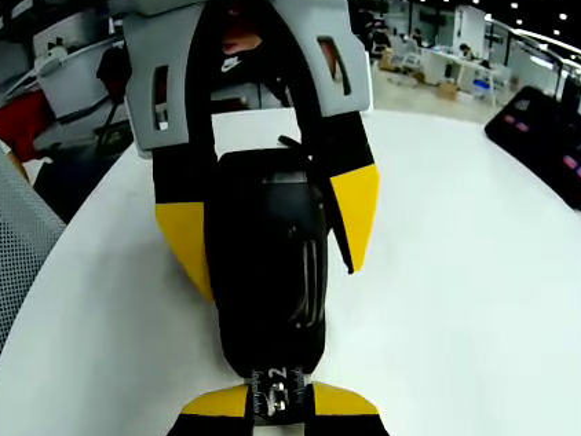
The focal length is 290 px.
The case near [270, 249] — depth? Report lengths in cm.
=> Maybe 10.2 centimeters.
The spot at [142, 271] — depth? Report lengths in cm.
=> Maybe 17.8 centimeters.
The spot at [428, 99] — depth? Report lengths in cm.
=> Maybe 301.0 centimeters.
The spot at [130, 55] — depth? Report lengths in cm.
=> Maybe 9.5 centimeters.
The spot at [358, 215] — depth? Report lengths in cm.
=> Maybe 12.1 centimeters.
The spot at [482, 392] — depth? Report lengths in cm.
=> Maybe 10.7 centimeters.
